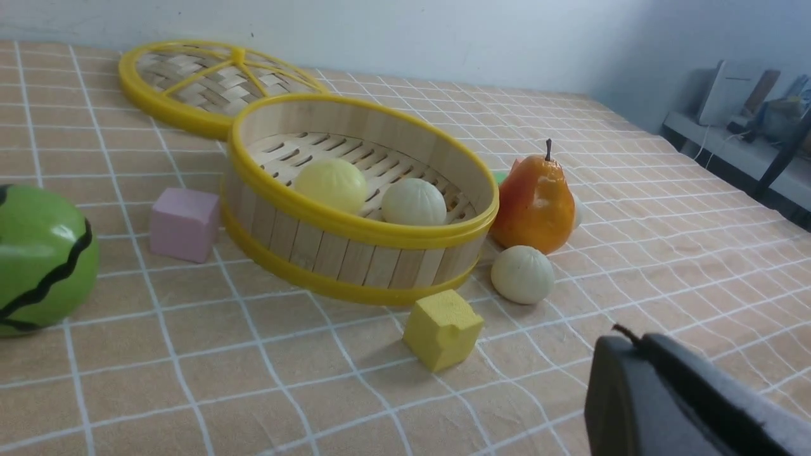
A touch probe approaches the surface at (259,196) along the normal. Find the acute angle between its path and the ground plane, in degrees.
2
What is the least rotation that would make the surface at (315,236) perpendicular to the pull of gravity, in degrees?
86
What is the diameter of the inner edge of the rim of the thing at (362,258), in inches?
8.4
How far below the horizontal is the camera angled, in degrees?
30
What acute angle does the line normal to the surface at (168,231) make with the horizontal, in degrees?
1
